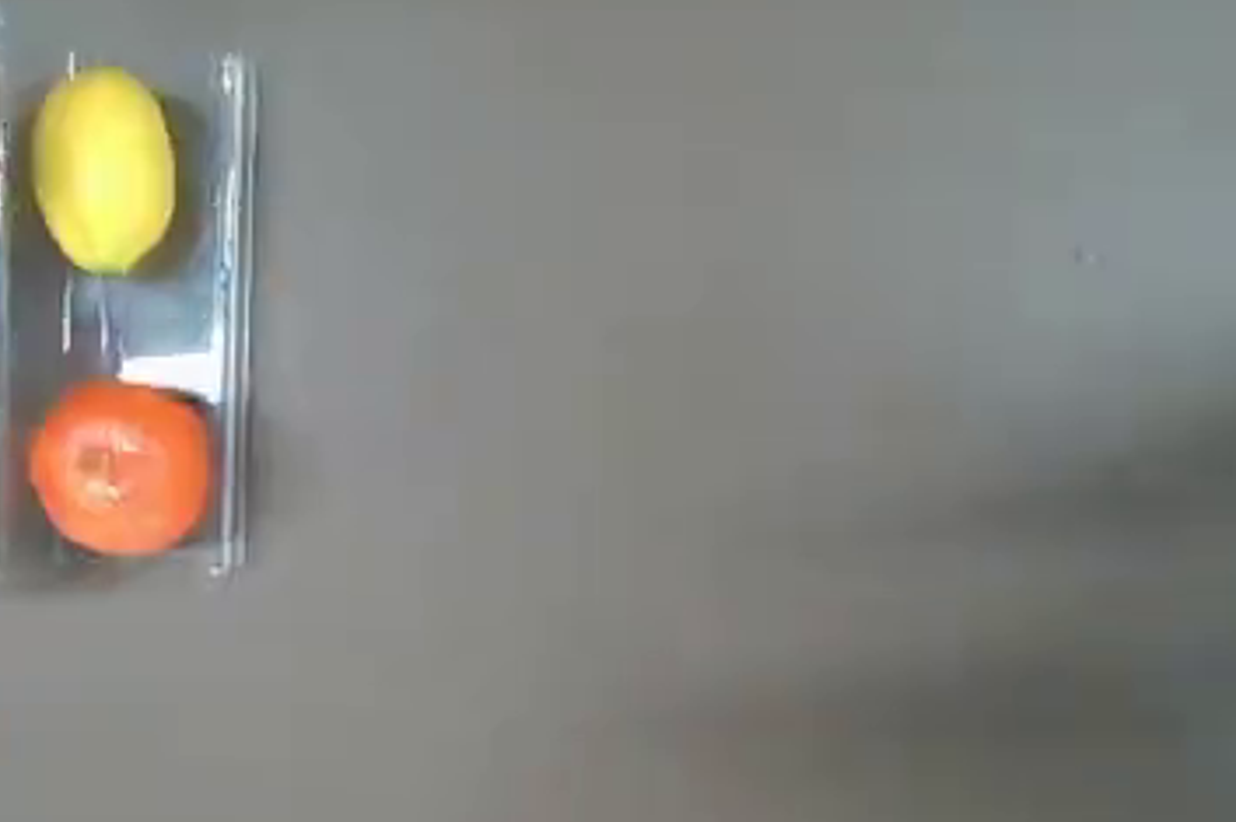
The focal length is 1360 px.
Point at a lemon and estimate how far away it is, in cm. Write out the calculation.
Position in the image: (99, 134)
Opposite edges: (103, 68), (103, 271)
Size in pixels = 271 - 68 = 203 px
Physical size ~ 8.1 cm
Depth = focal length * physical size / size in pixels = 1360 * 8.1 / 203 = 54.3 cm
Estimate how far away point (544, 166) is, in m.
0.628
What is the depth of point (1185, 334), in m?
0.637
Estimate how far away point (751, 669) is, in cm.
66.0
